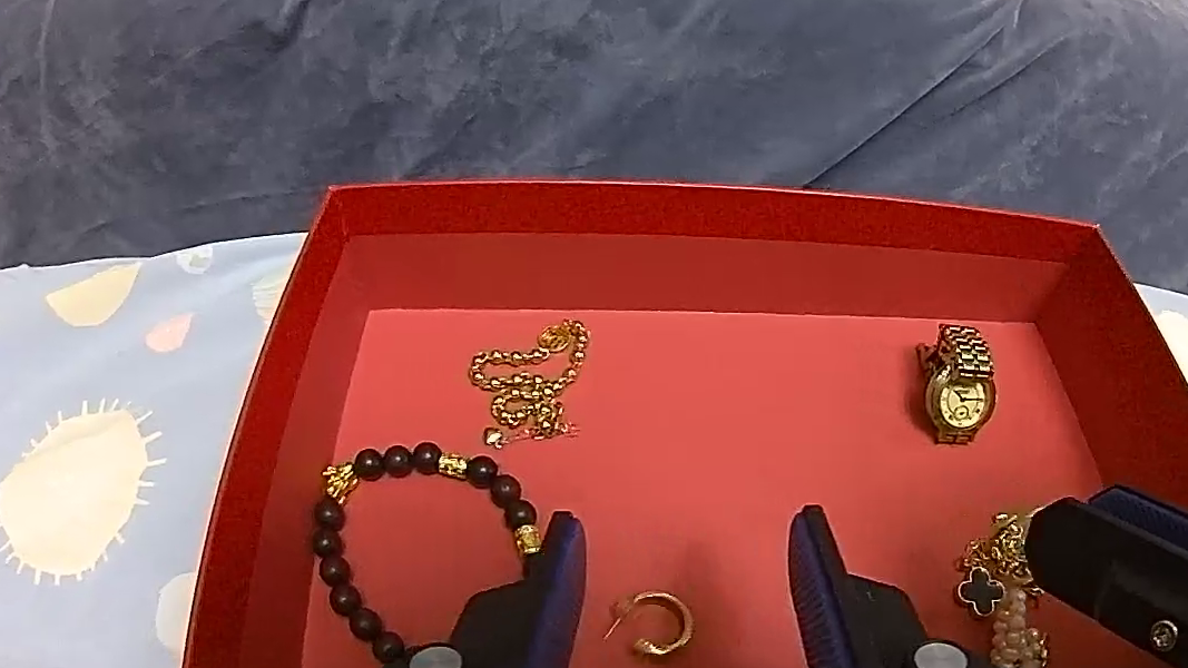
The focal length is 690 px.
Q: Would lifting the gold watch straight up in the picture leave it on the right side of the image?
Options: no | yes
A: yes
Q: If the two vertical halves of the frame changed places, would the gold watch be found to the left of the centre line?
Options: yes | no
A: yes
